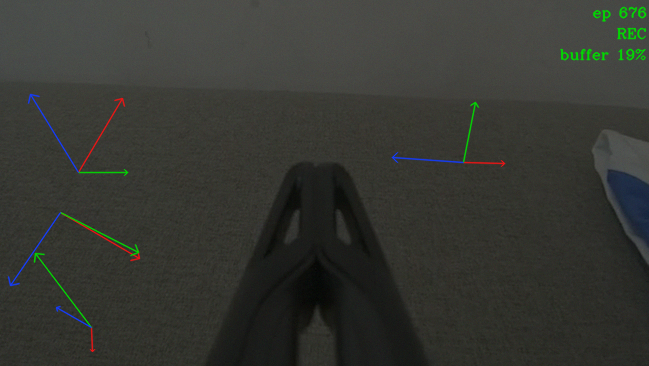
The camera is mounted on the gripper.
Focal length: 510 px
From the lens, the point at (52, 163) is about 0.315 meters away.
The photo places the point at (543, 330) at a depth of 0.239 meters.
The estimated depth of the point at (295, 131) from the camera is 0.365 meters.
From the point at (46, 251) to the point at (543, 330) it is 0.237 meters.
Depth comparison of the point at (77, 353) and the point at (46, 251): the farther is the point at (46, 251).
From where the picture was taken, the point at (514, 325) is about 0.239 meters away.
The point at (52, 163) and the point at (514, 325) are 0.275 meters apart.
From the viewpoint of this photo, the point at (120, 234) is 0.264 meters away.
